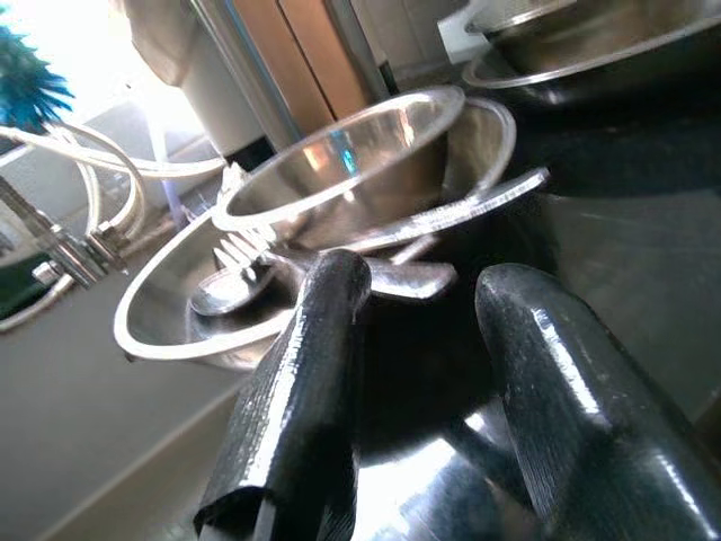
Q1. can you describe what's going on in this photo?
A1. shiny metal bowls and some cutlery are piled together on a dark, glossy counter, with more metal dishes at the top right. two black gripper fingers reach in from the bottom of the view. on the left there are pale hoses with metal fittings and something blue and bristly near a bright light.

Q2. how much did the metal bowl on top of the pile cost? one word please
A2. unknown

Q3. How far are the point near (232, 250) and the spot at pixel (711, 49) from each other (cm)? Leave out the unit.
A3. 23.4

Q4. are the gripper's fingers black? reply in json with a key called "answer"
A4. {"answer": "yes"}

